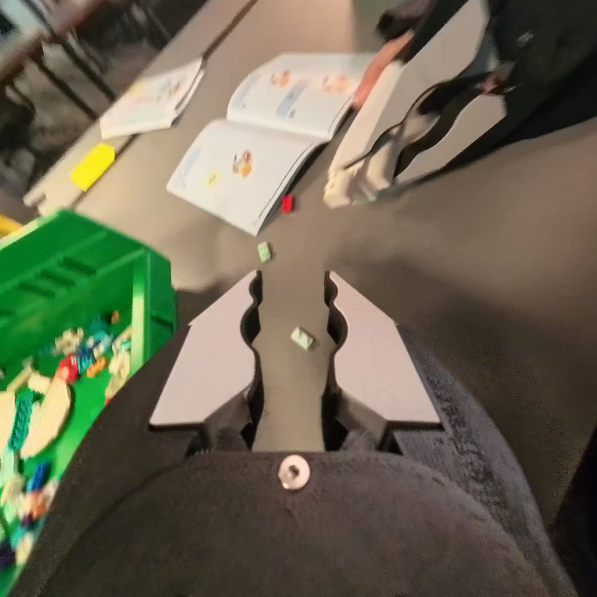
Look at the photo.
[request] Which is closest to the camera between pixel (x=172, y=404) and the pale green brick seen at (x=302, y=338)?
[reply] pixel (x=172, y=404)
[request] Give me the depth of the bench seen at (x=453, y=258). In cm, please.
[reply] 17.4 cm
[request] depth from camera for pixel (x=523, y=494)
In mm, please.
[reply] 51 mm
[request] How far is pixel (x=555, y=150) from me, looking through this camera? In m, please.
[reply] 0.178 m
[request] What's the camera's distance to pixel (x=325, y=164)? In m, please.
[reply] 0.247 m
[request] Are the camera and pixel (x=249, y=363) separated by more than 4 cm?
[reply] yes
